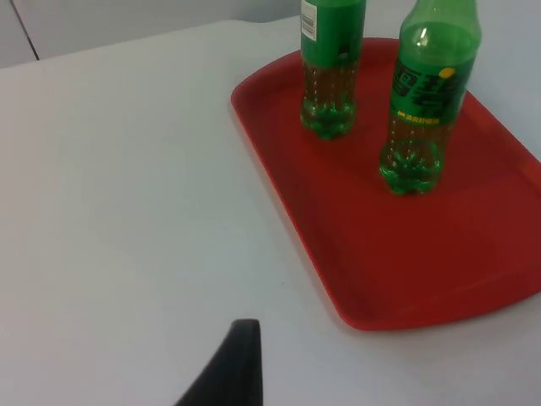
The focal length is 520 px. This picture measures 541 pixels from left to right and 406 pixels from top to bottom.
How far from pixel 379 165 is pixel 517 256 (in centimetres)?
16.0

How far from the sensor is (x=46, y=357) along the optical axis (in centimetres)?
42.3

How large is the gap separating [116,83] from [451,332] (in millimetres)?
491

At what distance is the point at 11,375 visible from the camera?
41.4 cm

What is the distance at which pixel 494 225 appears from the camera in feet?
1.615

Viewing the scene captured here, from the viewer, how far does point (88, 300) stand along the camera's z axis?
45.6 centimetres

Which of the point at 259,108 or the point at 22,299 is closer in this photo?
the point at 22,299

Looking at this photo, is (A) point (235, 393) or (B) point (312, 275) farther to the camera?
(B) point (312, 275)

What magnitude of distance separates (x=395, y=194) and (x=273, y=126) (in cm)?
16.3

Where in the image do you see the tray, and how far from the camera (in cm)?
(354, 254), 47.5 cm

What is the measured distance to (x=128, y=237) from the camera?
500mm

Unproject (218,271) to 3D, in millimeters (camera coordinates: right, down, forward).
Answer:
(-50, 54, 471)

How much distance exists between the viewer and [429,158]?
1.597 ft

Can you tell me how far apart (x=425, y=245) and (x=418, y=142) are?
9.5cm

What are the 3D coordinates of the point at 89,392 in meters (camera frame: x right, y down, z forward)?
(-0.142, 0.139, 0.403)

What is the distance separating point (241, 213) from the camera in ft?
1.686

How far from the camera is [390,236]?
48.7 cm

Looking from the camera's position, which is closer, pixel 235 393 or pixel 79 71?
pixel 235 393
